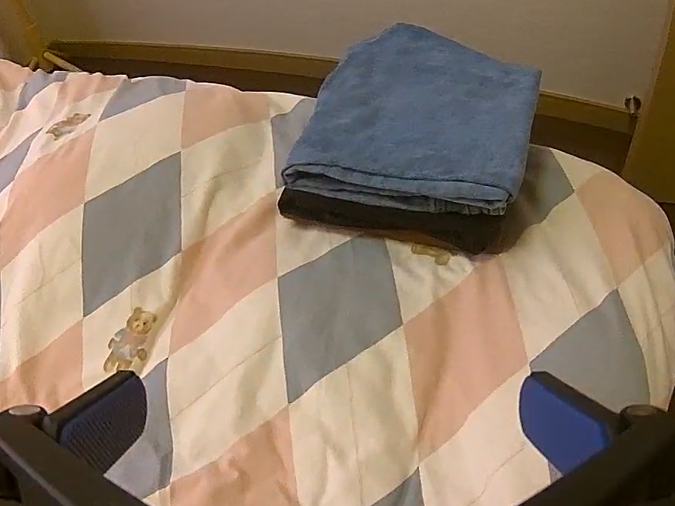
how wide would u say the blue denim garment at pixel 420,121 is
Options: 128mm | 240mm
240mm
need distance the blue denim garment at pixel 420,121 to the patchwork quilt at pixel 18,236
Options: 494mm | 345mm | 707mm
494mm
